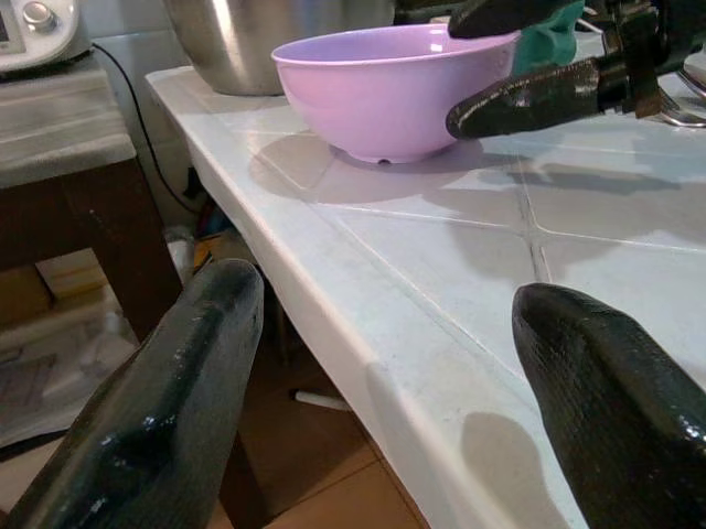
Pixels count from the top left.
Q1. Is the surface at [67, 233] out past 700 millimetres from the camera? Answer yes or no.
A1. no

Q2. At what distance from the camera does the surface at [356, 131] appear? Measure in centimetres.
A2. Close to 24.7 centimetres.

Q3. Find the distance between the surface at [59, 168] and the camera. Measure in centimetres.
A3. 35.2 centimetres from the camera.

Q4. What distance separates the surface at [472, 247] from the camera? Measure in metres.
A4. About 0.189 metres from the camera.

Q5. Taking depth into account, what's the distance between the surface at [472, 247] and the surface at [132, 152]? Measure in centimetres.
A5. That's roughly 31.3 centimetres.

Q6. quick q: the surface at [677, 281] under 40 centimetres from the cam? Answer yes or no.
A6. yes

